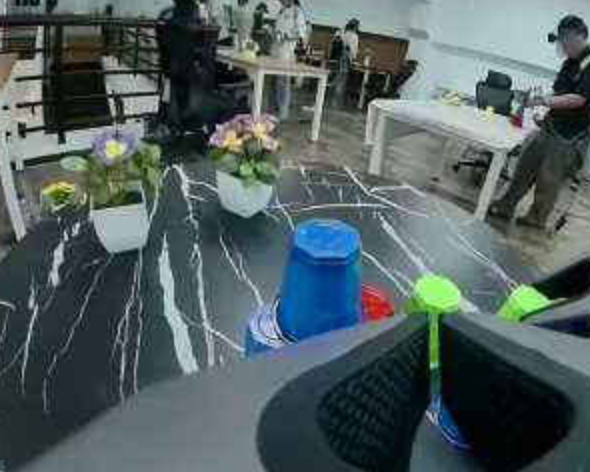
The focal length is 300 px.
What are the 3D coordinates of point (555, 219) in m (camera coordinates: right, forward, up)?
(2.190, 1.975, 0.047)

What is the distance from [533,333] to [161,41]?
230.3cm

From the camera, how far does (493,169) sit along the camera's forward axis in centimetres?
120.3

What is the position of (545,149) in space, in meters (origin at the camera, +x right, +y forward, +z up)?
(1.693, 1.544, 0.561)

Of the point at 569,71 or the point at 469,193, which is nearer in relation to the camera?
the point at 569,71

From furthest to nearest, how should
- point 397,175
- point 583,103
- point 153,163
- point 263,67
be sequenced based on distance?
1. point 397,175
2. point 263,67
3. point 583,103
4. point 153,163

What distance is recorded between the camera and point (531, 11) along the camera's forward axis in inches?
98.41

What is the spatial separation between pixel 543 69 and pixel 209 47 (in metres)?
4.117

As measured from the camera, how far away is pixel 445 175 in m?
2.662

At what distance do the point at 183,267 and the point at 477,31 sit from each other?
4878mm

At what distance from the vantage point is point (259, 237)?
0.476 m

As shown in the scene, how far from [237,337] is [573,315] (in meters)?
0.319

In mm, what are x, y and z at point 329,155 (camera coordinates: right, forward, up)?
(291, 2816, 750)

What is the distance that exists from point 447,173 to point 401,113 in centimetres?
155.3

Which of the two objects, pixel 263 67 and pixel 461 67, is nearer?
pixel 263 67

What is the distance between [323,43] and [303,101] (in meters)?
1.590

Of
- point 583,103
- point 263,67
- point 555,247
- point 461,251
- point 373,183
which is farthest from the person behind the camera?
point 263,67

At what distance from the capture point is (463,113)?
1635mm

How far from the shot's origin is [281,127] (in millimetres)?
3349

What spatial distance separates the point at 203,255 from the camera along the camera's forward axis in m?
0.436

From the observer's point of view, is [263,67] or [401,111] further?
[263,67]

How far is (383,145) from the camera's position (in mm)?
1661

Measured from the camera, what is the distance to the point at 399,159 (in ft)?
9.495
